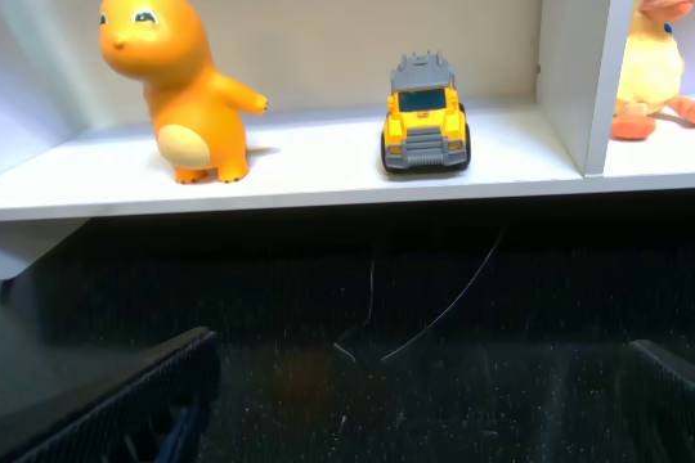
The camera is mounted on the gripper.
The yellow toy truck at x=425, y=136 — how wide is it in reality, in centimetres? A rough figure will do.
5 cm
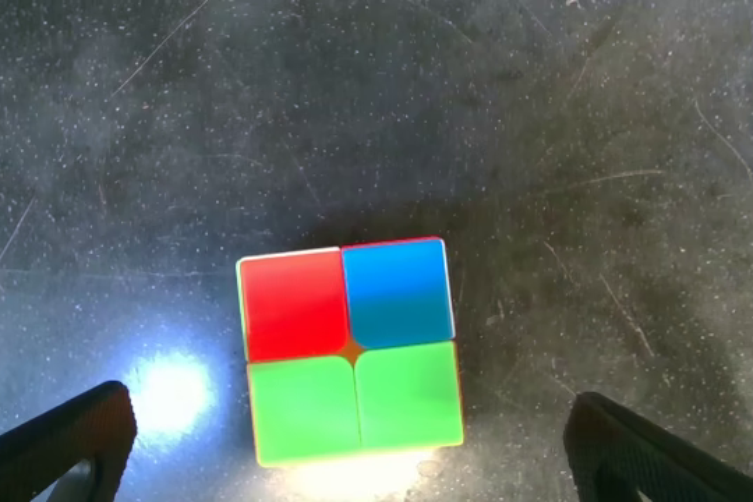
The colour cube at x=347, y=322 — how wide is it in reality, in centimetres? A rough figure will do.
5 cm
